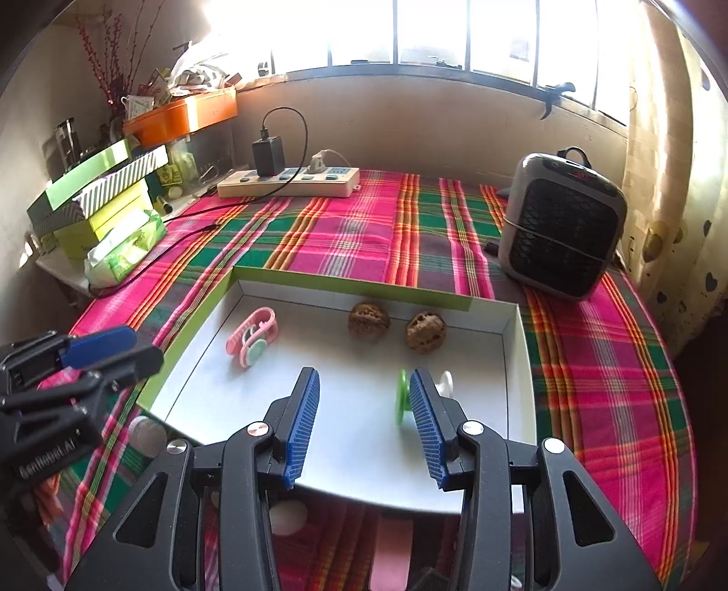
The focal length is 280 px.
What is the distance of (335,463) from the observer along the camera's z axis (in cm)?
14.5

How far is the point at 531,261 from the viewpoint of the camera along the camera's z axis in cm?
22.5

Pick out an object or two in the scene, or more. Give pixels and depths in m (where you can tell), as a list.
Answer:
- round green disc [401,397]
- shallow cardboard tray [346,284]: 0.210 m
- pink plastic clip [253,334]: 0.192 m

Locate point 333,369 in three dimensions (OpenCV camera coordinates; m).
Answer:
(-0.020, 0.045, 0.192)

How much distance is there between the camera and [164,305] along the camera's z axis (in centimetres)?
24.5

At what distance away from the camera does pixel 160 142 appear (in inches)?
15.08

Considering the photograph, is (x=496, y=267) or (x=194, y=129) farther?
(x=194, y=129)

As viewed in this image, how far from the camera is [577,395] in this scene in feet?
0.54

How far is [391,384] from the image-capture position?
0.597ft

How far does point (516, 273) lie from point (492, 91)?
39.5 cm

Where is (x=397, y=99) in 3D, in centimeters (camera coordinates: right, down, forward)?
(6.8, -39.6, 43.1)

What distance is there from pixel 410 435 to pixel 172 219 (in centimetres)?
48.8

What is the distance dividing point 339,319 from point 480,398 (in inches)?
4.84

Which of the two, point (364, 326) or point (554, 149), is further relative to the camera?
point (554, 149)

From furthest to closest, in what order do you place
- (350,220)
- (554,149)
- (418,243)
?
(554,149), (350,220), (418,243)

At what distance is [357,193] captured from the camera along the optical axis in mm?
407

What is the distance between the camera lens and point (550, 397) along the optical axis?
165 mm

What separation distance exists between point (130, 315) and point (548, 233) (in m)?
0.43
